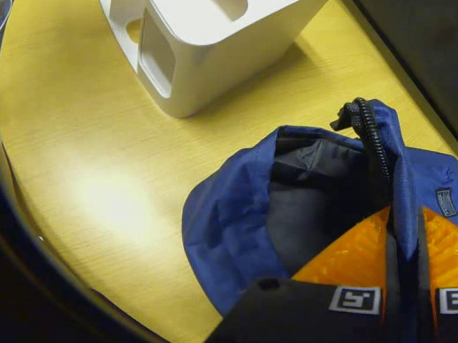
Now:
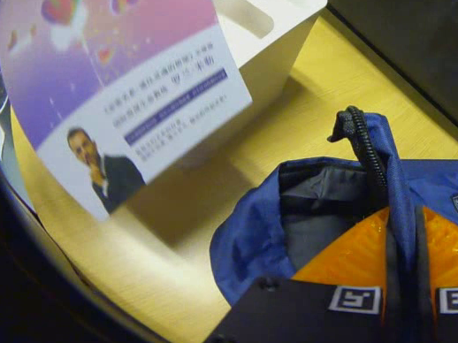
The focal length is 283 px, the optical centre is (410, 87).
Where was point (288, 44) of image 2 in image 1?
[303, 9]
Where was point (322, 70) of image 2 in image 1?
[325, 41]
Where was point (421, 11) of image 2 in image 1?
[436, 4]
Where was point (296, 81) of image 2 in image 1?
[299, 48]
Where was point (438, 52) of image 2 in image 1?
[443, 46]
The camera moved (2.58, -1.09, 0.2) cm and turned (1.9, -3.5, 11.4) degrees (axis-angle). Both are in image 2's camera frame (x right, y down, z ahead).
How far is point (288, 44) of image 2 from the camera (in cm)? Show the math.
Same point in image 1: (303, 9)
Lens distortion: too large to triangulate
Estimated depth ≈ 34.2 cm
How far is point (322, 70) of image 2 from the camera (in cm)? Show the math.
Same point in image 1: (325, 41)
Lens distortion: too large to triangulate
Estimated depth ≈ 54.8 cm
